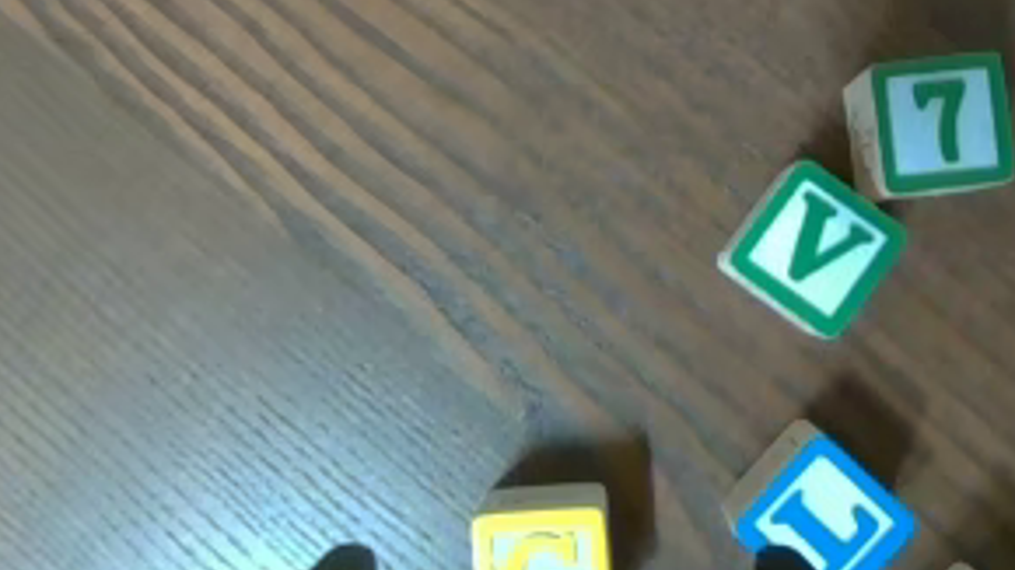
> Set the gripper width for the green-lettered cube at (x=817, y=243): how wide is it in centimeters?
Roughly 3.1 centimeters.
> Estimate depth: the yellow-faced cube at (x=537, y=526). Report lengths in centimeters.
Roughly 25.5 centimeters.
